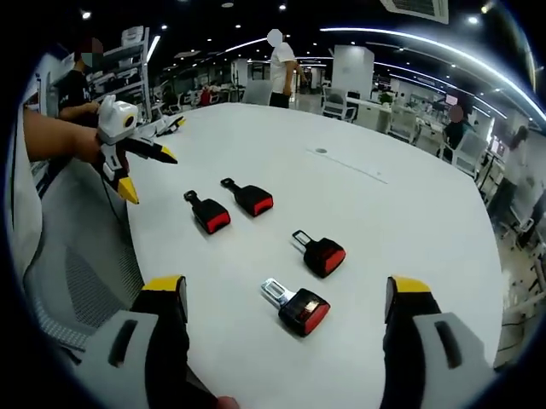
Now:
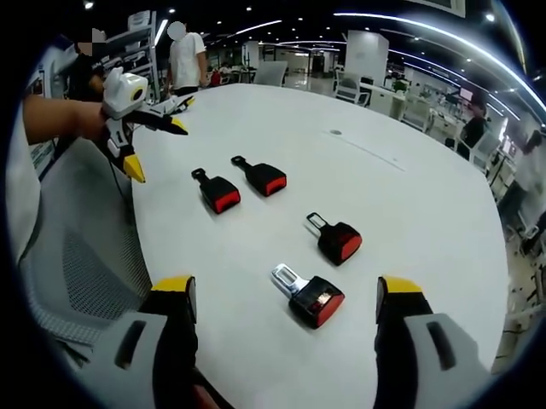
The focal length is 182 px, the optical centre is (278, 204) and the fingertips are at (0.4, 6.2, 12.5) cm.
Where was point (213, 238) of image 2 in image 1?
[206, 256]
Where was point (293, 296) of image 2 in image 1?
[281, 307]
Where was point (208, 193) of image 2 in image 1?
[200, 215]
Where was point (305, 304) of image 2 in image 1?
[293, 313]
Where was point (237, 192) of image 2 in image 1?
[227, 214]
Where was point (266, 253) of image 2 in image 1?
[256, 269]
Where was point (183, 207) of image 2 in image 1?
[177, 228]
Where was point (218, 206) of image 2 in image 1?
[210, 227]
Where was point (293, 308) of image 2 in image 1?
[282, 319]
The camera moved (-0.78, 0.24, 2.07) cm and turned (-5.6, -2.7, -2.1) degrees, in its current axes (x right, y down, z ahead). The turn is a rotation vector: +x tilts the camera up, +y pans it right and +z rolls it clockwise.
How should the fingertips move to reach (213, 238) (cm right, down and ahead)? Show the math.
Same point in image 1: (206, 256)
Lens distortion: small
Corrected for the turn = (206, 256) rotated by (5.6, 2.7, 2.1) degrees = (216, 234)
Shift in y = 234 - 238 = -4 px, too small to triangulate
Depth ≈ 25.9 cm
Right of the camera ≈ -9.8 cm
Down from the camera ≈ 5.2 cm
Offset = (right, down, depth) - fingertips = (-9.8, 5.2, 25.9) - (0.4, 6.2, 12.5) = (-10.2, -1.0, 13.4) cm
Would the fingertips close on that exact spot? no
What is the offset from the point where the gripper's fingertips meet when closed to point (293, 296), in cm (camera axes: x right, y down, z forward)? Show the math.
Same point in image 1: (281, 307)
Lens distortion: too large to triangulate
Depth ≈ 18.1 cm
Right of the camera ≈ 1.6 cm
Down from the camera ≈ 10.2 cm
Offset = (right, down, depth) - fingertips = (1.6, 10.2, 18.1) - (0.4, 6.2, 12.5) = (1.2, 4.0, 5.6) cm
Would the fingertips close on that exact spot? no
